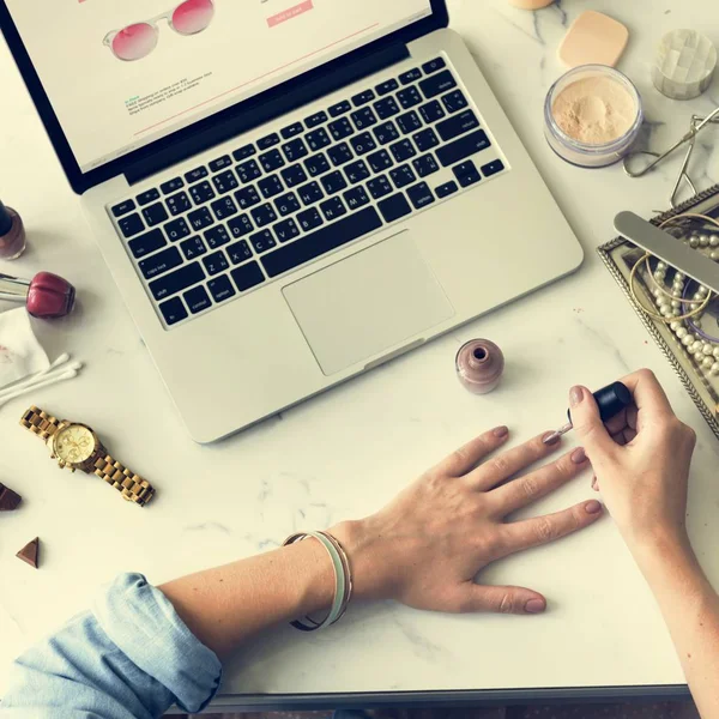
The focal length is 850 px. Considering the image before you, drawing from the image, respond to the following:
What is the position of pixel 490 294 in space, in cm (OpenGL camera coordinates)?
(13, 6, -83)

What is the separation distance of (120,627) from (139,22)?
0.55 m

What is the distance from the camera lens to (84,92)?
80cm

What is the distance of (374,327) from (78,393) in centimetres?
31

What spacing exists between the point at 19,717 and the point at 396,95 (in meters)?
0.67

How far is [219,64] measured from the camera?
32.3 inches

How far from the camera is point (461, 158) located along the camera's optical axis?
2.78 ft

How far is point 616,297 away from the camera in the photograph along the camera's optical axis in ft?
2.74

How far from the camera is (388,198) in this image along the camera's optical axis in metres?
0.84

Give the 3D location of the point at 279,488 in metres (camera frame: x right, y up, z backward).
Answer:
(-0.08, -0.12, -0.82)

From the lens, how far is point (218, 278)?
0.83 m

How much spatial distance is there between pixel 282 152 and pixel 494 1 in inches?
11.7

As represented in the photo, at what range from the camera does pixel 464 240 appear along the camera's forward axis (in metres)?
0.83

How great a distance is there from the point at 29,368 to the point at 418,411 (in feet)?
1.30

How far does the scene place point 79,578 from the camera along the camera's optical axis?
0.82 meters

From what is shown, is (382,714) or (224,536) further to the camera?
(382,714)

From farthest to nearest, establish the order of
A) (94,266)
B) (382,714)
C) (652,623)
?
(382,714), (94,266), (652,623)

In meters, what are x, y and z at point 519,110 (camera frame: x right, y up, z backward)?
(0.17, 0.26, -0.89)

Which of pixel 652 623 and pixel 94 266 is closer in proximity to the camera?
pixel 652 623

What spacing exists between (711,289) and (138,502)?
58 cm

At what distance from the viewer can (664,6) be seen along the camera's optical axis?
903mm

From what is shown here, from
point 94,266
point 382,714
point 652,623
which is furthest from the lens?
point 382,714
